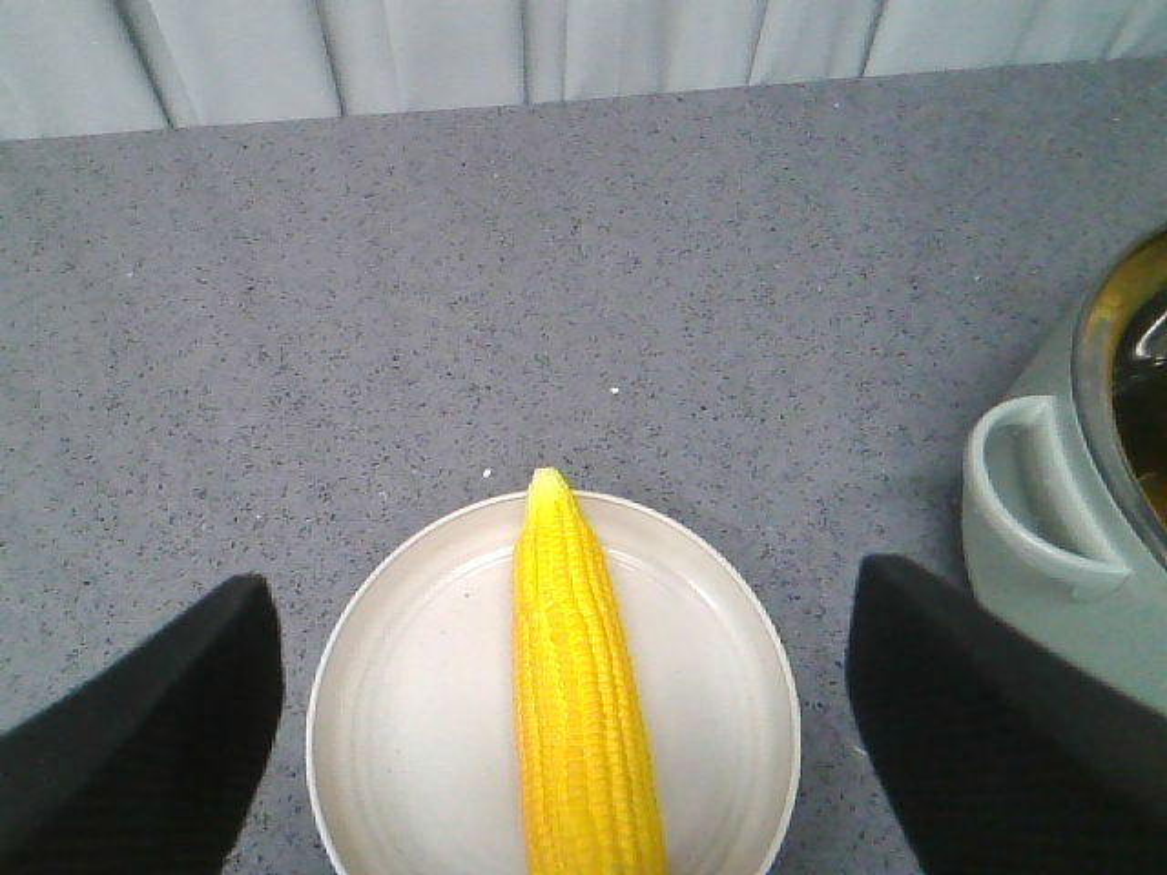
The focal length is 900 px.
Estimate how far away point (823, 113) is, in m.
0.60
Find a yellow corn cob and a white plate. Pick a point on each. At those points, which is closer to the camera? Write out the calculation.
Yellow corn cob: at (586, 761), depth ≈ 32.6 cm
White plate: at (411, 730), depth ≈ 36.6 cm
Depths: 32.6 < 36.6
Answer: yellow corn cob
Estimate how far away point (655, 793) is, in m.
0.33
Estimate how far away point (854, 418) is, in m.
0.46
